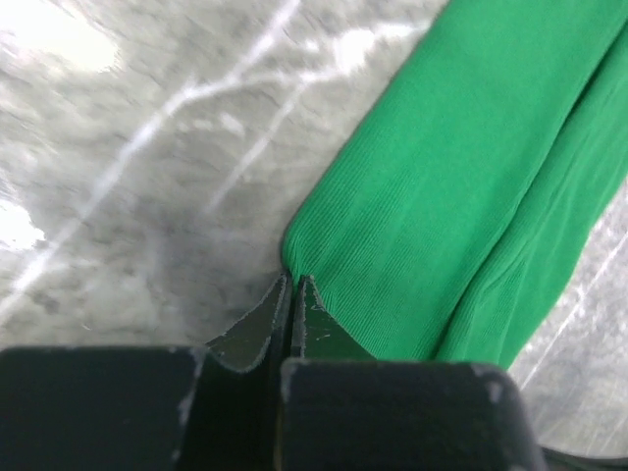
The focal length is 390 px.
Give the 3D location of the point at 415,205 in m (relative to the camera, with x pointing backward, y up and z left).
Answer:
(-0.166, 0.014, -0.044)

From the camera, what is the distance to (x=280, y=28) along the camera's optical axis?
0.418 feet

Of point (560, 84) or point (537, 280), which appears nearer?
point (560, 84)

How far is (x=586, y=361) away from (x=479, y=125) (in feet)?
0.848

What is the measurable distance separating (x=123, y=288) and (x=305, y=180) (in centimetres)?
7.4

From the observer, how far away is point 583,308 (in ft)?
0.946

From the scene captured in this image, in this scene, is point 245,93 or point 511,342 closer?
point 245,93

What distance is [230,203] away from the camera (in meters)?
0.134

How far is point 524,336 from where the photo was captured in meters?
0.237

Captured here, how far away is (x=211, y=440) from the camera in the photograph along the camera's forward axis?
4.1 centimetres

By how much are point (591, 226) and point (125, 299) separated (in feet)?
0.879

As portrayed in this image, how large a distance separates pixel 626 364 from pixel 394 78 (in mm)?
385

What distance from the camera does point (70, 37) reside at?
0.101 metres

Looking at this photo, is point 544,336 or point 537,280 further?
point 544,336

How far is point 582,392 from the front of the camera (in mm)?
327

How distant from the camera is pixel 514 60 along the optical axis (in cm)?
17.8

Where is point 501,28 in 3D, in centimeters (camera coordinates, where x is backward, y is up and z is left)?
(-17.1, 9.4, -8.5)
